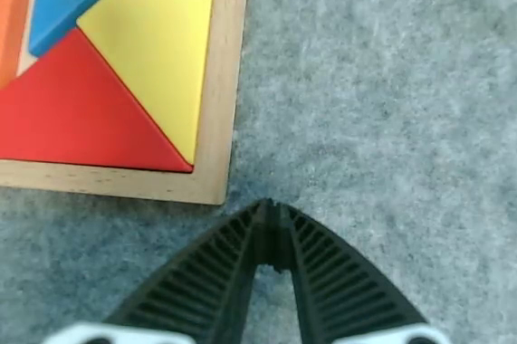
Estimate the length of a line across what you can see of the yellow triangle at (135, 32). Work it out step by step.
True size ≈ 4.6 cm
Edges: (80, 26), (208, 40)
Apparent size = √((208 - 80)² + (40 - 26)²) = 129 px
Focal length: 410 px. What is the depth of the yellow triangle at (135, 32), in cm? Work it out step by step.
Depth = focal length × true size / apparent size = 410 × 4.6 / 129 = 14.6 cm
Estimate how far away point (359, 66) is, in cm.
14.3
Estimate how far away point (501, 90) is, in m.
0.137
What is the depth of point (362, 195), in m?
0.136
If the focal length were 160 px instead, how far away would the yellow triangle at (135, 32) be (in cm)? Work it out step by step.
Depth = focal length × true size / apparent size = 160 × 4.6 / 129 = 5.7 cm
